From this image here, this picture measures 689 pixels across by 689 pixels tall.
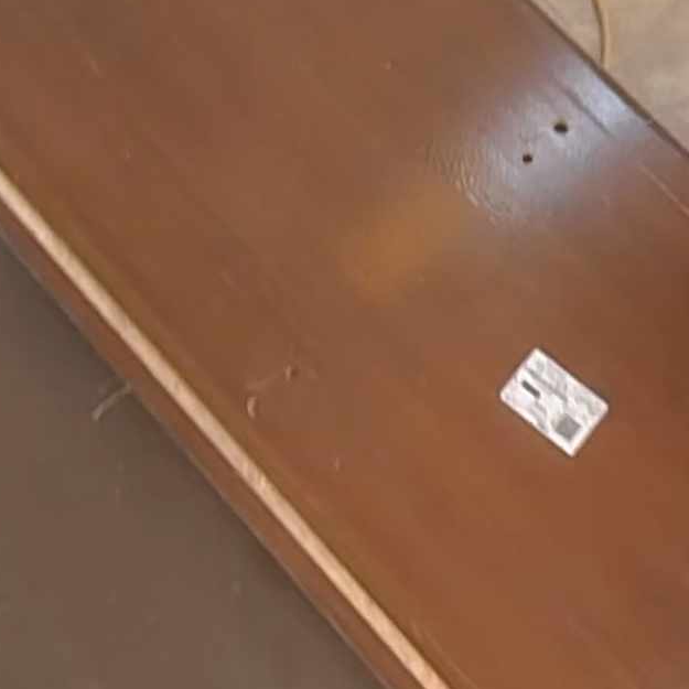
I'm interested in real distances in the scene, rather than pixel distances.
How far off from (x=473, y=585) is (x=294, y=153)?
31.1 cm

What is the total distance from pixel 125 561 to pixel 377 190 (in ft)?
1.13

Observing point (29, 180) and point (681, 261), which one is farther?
point (29, 180)

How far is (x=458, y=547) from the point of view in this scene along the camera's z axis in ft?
1.71

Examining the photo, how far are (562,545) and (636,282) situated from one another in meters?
0.17

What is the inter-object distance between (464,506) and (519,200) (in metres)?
0.20

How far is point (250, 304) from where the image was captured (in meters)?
0.56

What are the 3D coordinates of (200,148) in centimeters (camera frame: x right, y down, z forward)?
(-9.7, -13.7, 57.8)

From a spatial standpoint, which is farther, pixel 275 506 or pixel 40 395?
pixel 40 395

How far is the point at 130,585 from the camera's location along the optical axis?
26.31 inches

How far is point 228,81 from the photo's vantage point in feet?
1.90

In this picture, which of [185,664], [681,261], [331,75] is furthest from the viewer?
[185,664]

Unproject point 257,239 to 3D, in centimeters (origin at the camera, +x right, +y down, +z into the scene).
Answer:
(-5.6, -7.2, 56.3)

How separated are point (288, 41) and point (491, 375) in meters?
0.28

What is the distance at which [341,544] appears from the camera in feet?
1.76

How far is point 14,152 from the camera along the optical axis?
591 mm

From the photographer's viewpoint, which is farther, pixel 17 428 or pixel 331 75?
pixel 17 428

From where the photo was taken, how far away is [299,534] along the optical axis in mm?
542

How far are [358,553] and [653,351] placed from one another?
0.23 metres

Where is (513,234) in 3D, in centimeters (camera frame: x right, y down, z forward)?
(11.3, -7.4, 52.8)

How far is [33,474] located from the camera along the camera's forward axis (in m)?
0.69

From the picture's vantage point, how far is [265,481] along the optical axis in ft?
1.80

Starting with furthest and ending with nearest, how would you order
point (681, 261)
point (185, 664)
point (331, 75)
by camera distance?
point (185, 664), point (331, 75), point (681, 261)
